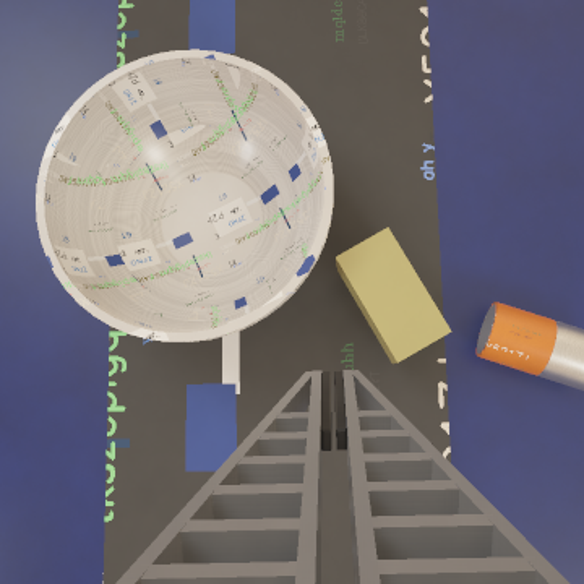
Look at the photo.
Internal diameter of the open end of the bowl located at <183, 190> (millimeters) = 147
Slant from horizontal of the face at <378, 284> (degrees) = 0
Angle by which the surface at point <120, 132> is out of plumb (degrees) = 31
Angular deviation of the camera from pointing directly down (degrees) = 10
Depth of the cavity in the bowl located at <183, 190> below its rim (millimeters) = 62
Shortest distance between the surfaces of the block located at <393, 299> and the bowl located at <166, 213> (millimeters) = 9
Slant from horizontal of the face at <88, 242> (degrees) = 60
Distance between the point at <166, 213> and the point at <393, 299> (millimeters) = 156
